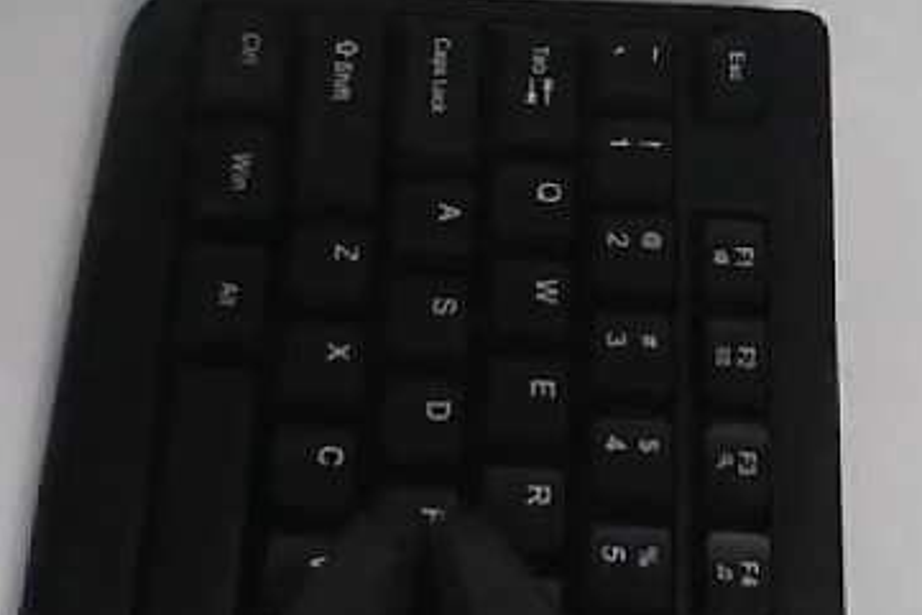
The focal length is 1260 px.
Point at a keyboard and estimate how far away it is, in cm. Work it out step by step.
Position in the image: (438, 248)
Endpoints: (54, 406), (836, 411)
Apparent size = √((836 - 54)² + (411 - 406)²) = 782 px
Real size ≈ 14.3 cm
Depth = focal length · real size / apparent size = 1260 · 14.3 / 782 = 23.0 cm
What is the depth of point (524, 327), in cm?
23.0
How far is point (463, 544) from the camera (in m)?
0.106
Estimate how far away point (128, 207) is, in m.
0.240
